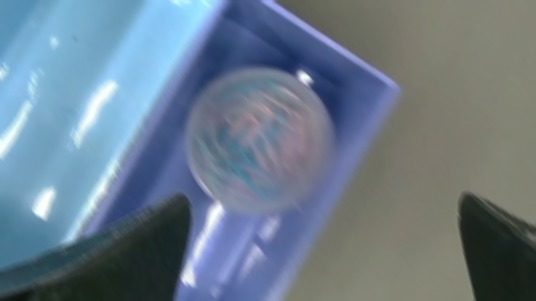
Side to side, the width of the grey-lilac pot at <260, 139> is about 2.3 in.
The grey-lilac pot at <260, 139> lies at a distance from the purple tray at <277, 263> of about 2.1 in.
